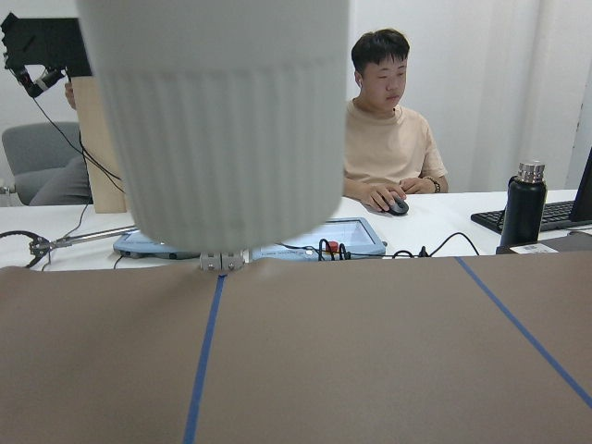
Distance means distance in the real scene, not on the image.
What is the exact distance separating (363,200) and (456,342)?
0.691 m

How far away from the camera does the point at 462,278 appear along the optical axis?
59.5 centimetres

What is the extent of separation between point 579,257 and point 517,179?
0.258m

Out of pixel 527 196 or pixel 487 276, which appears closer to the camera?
pixel 487 276

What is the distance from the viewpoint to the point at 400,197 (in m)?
1.116

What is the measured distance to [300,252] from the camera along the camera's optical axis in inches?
31.97

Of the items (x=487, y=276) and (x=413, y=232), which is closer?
(x=487, y=276)

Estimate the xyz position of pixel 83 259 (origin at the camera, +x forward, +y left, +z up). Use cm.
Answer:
(80.6, 40.2, -7.3)

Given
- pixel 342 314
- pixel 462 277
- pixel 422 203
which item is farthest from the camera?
pixel 422 203

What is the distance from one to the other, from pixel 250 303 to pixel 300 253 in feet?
0.970

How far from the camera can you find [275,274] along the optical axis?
58.7cm

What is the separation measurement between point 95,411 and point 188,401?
7.8cm

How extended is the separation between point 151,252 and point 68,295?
281 millimetres

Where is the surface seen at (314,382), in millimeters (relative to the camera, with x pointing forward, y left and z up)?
(409, -17, -155)

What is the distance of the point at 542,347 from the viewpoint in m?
0.468

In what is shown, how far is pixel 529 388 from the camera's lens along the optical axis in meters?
0.411

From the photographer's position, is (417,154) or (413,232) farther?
(417,154)

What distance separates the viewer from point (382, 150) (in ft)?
4.517

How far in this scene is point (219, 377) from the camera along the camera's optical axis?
41.0cm

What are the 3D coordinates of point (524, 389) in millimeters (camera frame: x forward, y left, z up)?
(410, -218, -163)

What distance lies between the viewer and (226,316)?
49.7cm

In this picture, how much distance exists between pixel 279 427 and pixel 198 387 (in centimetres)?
8.8

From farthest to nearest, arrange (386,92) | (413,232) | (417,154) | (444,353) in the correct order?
(417,154)
(386,92)
(413,232)
(444,353)
